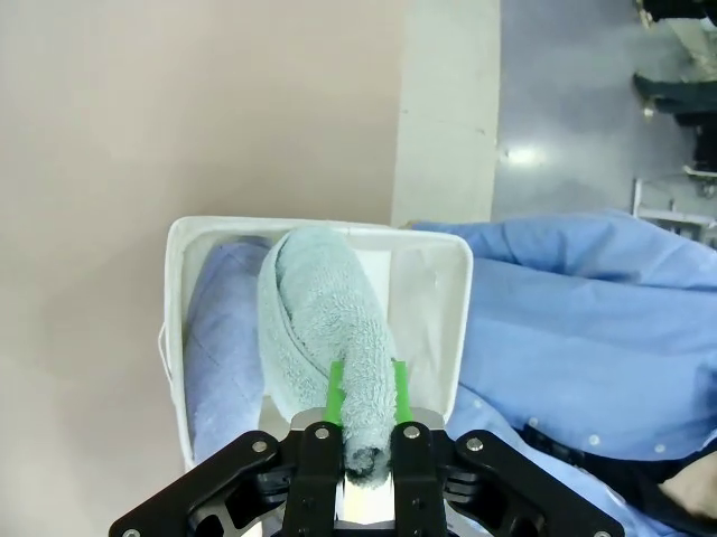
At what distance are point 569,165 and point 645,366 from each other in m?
2.018

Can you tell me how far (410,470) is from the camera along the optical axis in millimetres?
88

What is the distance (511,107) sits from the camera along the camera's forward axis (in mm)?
1727

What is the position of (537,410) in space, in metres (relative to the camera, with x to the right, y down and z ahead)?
(0.209, 0.156, 0.432)

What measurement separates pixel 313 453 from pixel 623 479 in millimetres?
408

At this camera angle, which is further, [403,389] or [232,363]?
[232,363]

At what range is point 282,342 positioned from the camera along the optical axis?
173mm

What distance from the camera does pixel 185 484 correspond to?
8.4 cm

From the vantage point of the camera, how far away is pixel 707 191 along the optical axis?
8.481 feet

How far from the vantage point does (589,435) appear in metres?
0.375

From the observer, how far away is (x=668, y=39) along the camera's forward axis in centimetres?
264.5

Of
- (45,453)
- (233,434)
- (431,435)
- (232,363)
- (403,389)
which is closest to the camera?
(431,435)

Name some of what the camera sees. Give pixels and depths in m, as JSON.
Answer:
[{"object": "grey-green towel", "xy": [319, 319], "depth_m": 0.166}]

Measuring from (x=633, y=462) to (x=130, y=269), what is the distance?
56.6cm

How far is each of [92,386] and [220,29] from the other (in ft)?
1.370

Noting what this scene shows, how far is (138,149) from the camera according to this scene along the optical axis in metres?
0.359

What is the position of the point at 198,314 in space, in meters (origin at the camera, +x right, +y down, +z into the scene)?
(-0.150, 0.035, 0.359)

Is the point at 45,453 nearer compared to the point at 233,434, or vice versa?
the point at 233,434
